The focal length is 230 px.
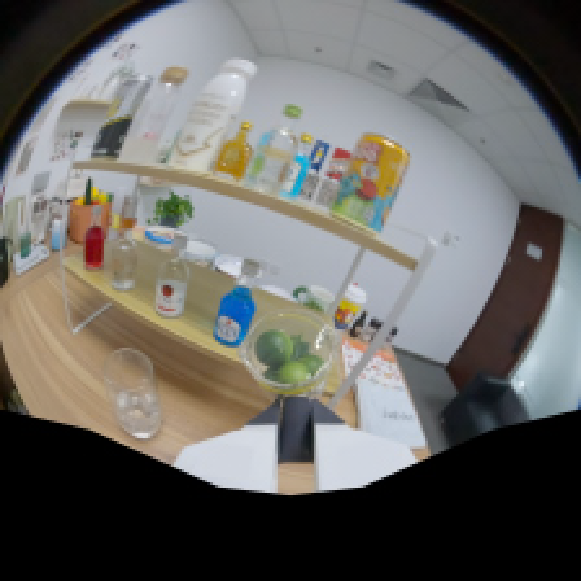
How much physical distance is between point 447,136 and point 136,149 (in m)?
2.582

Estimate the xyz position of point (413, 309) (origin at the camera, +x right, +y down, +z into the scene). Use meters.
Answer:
(1.305, 0.189, 2.153)

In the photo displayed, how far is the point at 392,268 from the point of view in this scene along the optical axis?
2.013 meters

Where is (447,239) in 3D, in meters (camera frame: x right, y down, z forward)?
(1.567, -0.523, 1.825)

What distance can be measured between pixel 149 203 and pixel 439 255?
8.612 feet

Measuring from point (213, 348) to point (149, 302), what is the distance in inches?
4.46

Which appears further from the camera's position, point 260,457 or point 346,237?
point 346,237

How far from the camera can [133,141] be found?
0.168 metres

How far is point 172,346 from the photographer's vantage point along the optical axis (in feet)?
1.333

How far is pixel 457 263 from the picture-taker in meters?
1.906

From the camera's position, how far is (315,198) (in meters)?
1.846

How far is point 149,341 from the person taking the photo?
0.387 m

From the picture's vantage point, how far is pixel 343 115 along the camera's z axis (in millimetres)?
1512

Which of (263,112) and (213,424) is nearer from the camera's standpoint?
(213,424)

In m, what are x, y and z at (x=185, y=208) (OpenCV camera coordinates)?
(-0.711, -0.564, 1.343)

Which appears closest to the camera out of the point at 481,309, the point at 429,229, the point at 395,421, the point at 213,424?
the point at 213,424

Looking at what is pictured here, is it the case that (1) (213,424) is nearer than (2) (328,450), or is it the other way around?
(2) (328,450)

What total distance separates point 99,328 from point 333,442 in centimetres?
49.3

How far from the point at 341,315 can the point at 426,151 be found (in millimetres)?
1998

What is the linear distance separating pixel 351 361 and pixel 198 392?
415 mm

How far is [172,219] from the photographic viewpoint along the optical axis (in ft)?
4.237

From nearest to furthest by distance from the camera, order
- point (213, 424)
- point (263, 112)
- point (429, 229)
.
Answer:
point (213, 424) → point (263, 112) → point (429, 229)

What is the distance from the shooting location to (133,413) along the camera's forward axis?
17.3cm
